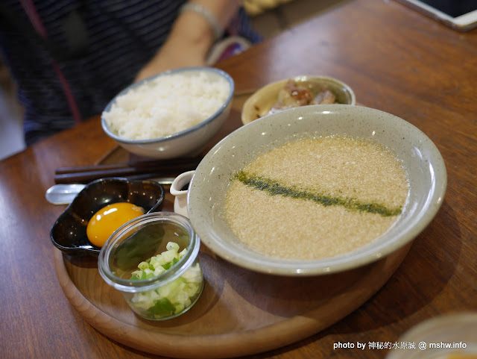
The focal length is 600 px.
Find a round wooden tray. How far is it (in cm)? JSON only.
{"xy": [223, 302], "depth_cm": 41.5}
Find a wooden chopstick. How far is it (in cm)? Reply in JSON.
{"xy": [126, 171], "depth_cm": 53.8}
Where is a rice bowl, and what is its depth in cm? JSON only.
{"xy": [170, 112], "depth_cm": 53.4}
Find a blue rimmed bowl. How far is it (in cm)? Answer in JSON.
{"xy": [182, 137], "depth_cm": 50.7}
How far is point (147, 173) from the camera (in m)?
0.531
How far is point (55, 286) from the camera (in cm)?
46.6
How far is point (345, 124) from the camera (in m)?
0.463
